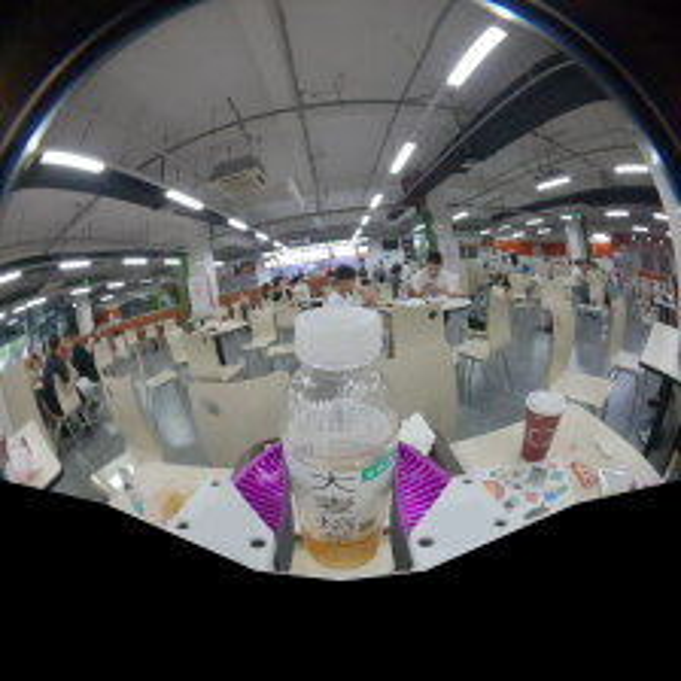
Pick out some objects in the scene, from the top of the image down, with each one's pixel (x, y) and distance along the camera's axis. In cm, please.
ceiling light: [402, 156], 320.9 cm
ceiling air conditioner: [232, 177], 335.6 cm
beige chair: [199, 348], 197.4 cm
beige chair: [475, 351], 183.0 cm
beige chair: [424, 384], 77.7 cm
red paper cup: [545, 411], 33.8 cm
beige chair: [229, 418], 74.1 cm
beige chair: [141, 448], 97.9 cm
sticker sheet: [530, 490], 30.3 cm

